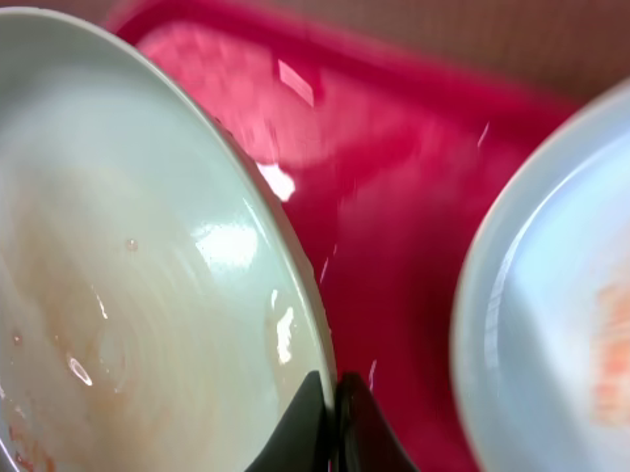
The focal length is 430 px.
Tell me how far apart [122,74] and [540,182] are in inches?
5.14

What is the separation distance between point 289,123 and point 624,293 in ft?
0.503

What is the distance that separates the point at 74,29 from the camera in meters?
0.101

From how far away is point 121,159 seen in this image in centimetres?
11.3

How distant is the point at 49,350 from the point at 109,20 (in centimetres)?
20.7

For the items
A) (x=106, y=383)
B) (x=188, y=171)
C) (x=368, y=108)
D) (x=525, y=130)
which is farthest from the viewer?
(x=368, y=108)

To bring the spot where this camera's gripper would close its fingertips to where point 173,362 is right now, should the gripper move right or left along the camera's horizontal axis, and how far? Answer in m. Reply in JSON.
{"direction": "left", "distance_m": 0.041}

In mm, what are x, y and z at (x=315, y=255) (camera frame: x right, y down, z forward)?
(1, 9, 193)

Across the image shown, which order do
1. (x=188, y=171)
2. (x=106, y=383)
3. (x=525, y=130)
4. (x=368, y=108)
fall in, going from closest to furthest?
(x=188, y=171) → (x=106, y=383) → (x=525, y=130) → (x=368, y=108)

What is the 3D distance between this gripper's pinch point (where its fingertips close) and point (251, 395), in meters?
0.021

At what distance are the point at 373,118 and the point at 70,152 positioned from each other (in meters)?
0.121

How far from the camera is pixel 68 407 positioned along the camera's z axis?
0.434 ft

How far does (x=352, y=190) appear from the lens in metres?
0.190

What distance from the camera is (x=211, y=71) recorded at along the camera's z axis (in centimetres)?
22.3

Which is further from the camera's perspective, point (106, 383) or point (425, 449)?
point (425, 449)

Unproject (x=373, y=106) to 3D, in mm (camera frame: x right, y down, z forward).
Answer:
(27, -58, 191)

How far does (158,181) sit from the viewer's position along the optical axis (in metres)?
0.109

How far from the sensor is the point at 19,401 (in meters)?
0.141

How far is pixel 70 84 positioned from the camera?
113mm

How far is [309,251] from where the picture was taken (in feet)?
0.637

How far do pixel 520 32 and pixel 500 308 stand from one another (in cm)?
11.7

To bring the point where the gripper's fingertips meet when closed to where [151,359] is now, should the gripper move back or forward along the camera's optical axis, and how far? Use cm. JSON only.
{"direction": "forward", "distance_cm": 2.2}

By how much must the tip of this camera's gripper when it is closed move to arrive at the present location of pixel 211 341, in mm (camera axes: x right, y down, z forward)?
(-29, -8, 12)

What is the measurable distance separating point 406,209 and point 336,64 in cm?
7.5

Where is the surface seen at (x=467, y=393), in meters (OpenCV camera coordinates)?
(0.055, 0.056, 0.149)

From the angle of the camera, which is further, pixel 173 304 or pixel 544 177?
pixel 544 177
